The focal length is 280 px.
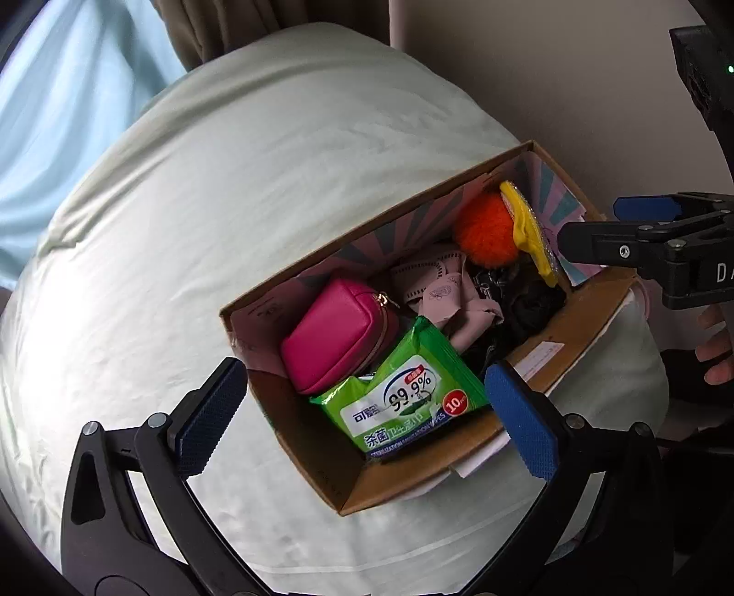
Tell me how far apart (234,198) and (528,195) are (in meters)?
0.332

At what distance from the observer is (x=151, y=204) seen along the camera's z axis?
31.6cm

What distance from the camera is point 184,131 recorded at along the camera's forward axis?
1.124ft

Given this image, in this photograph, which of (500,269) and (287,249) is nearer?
(500,269)

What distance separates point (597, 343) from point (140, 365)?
523mm

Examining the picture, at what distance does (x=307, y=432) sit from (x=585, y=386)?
0.879ft

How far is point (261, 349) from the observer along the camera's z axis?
0.187 metres

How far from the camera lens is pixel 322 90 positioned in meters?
0.351

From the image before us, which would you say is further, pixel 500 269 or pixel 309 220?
pixel 309 220

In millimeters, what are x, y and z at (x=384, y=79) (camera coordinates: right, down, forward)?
(30, -333, 355)

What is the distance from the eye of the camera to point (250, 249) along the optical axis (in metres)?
0.284

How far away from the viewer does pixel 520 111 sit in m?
0.389

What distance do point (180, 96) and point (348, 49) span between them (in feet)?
1.044

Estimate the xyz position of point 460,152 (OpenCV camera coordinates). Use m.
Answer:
(0.116, -0.166, 0.301)

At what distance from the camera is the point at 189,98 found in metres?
0.336

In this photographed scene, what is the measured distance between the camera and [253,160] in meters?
0.320

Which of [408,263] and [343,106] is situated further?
[343,106]

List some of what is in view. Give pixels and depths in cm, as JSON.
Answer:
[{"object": "pink zip pouch", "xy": [335, 339], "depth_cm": 18.1}, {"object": "open cardboard box", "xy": [574, 321], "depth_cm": 17.4}, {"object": "orange pompom", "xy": [486, 234], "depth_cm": 20.8}, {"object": "bed cover", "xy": [184, 229], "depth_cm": 29.9}]
